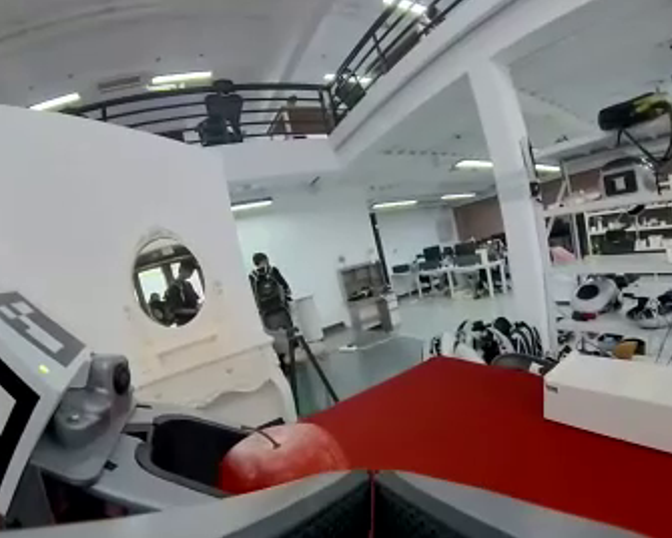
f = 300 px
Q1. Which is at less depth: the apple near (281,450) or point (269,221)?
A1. The apple near (281,450) is in front.

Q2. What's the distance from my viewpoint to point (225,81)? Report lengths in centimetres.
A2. It's roughly 393.2 centimetres from the lens.

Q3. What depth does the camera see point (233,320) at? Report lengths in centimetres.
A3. It's 205.1 centimetres away.

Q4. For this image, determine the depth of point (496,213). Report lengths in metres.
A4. Roughly 5.912 metres.

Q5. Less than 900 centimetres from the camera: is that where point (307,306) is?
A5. Yes.

